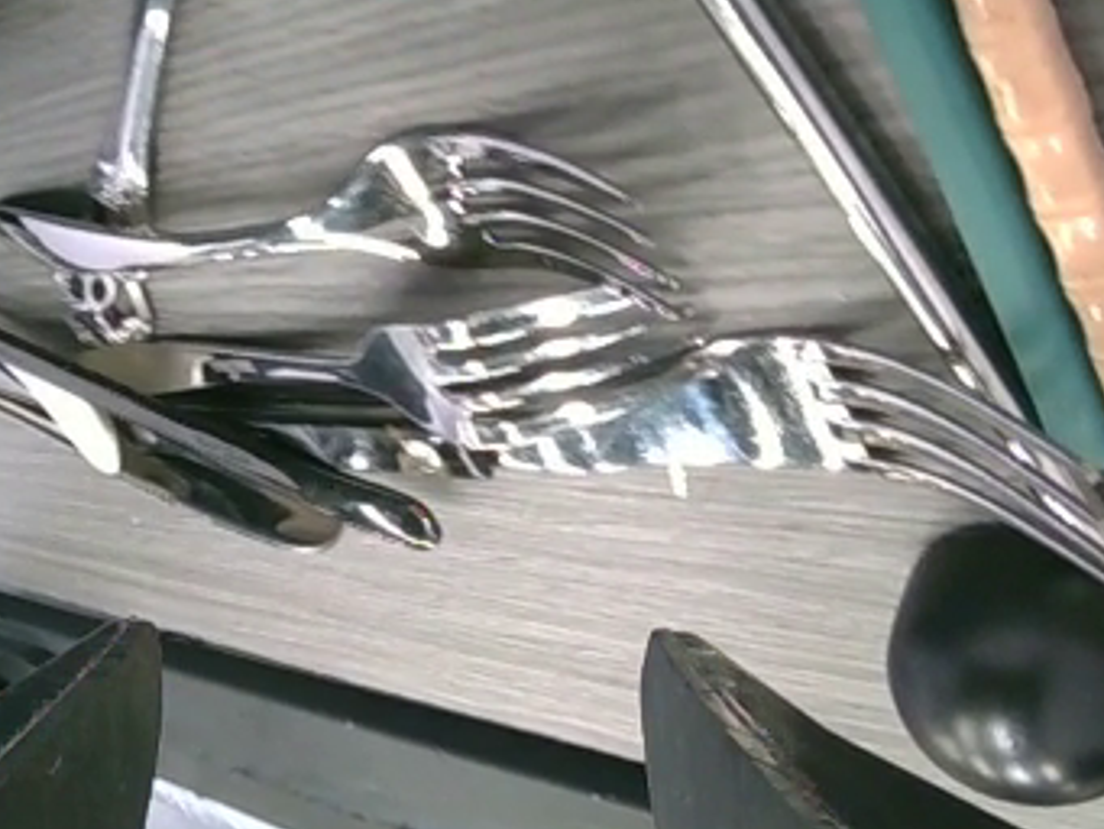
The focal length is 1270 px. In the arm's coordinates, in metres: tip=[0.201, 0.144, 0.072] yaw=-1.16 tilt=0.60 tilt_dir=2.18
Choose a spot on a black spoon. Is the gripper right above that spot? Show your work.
Black spoon: pixel (1044, 691)
Spot straight below the gripper: (610, 360)
Offset right in the picture ≈ 0.068 m
Offset up in the picture ≈ -0.011 m
Picture right, in the arm's axes = (cos(yaw), sin(yaw)) = (cos(-1.16), sin(-1.16)) = (0.399, -0.917)
Picture up, in the arm's axes = (-sin(yaw), cos(yaw)) = (0.917, 0.399)
Move = offset right × picture right + offset up × picture up = 0.068 × (0.399, -0.917) + (-0.011) × (0.917, 0.399) = (0.017, -0.067) m
Goal = tip + move = (0.201, 0.144) + (0.017, -0.067) = (0.218, 0.077) m
Length of the move = √(0.017² + (-0.067)²) = 0.069 m
Lined up (within 0.02 m)? 0.069 ≥ 0.02, so no
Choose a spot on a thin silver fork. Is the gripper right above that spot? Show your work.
Thin silver fork: pixel (454, 374)
Spot straight below the gripper: (610, 360)
Offset right in the picture ≈ -0.020 m
Offset up in the picture ≈ -0.012 m
Picture right, in the arm's axes = (cos(yaw), sin(yaw)) = (cos(-1.16), sin(-1.16)) = (0.399, -0.917)
Picture up, in the arm's axes = (-sin(yaw), cos(yaw)) = (0.917, 0.399)
Move = offset right × picture right + offset up × picture up = -0.020 × (0.399, -0.917) + (-0.012) × (0.917, 0.399) = (-0.019, 0.014) m
Goal = tip + move = (0.201, 0.144) + (-0.019, 0.014) = (0.182, 0.158) m
Length of the move = √((-0.019)² + 0.014²) = 0.024 m
Lined up (within 0.02 m)? 0.024 ≥ 0.02, so no
